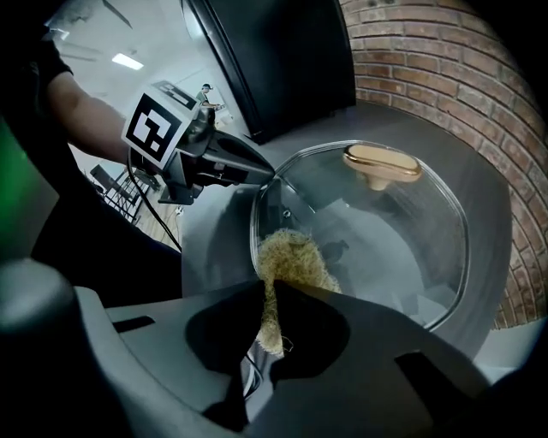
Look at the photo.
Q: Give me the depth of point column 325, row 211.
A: That's 0.154 m.
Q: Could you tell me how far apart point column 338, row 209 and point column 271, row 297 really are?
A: I get 0.125 m.
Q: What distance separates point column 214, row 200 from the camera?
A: Point column 214, row 200 sits about 0.238 m away.
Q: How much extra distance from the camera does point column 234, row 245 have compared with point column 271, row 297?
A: Around 0.065 m, I think.
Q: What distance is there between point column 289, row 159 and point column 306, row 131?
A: Straight line: 0.160 m.
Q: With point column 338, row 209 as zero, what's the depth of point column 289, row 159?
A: Approximately 0.083 m.
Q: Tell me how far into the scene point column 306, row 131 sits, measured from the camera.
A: Looks like 0.312 m.
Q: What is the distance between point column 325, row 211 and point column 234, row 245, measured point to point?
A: I get 0.127 m.
